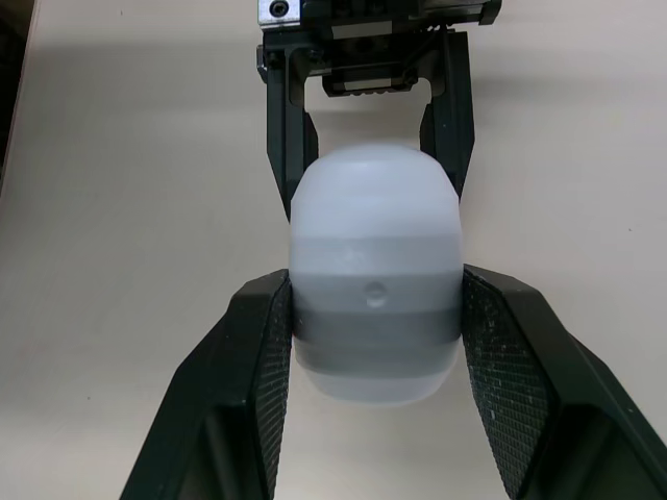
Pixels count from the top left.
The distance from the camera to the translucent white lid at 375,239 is 0.086 meters.
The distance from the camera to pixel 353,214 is 0.088 meters.
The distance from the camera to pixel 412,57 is 0.144 meters.
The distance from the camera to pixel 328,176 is 0.095 meters.
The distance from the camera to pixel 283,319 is 0.085 meters.
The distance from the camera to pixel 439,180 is 0.098 meters.
